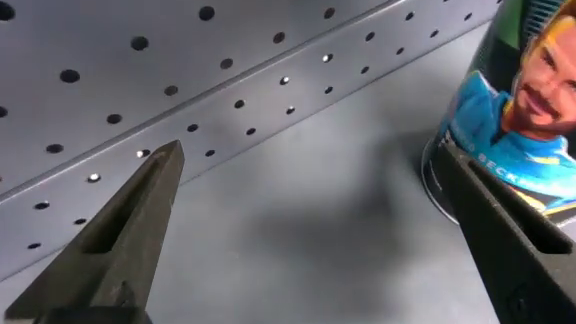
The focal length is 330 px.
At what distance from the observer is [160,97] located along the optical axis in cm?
15.0

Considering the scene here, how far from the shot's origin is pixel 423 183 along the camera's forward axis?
0.593 ft

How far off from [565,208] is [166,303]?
181 millimetres

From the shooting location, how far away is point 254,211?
0.619ft

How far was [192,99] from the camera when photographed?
161 millimetres

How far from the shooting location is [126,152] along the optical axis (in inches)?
6.37

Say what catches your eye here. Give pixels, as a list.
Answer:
- green portrait can [528,93]

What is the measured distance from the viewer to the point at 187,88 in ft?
0.50

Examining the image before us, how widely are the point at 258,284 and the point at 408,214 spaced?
87mm

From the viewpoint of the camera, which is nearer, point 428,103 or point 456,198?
point 456,198

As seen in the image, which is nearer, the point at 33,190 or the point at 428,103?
the point at 33,190

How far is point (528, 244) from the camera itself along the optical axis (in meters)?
0.08

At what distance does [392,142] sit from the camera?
0.20 meters

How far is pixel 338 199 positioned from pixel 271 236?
4.2cm

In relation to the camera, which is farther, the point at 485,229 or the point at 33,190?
the point at 33,190

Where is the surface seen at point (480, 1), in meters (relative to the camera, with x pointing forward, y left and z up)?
(0.206, -0.121, 0.100)

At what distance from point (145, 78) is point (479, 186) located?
0.434ft

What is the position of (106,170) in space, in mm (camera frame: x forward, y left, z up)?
(165, 91, -4)
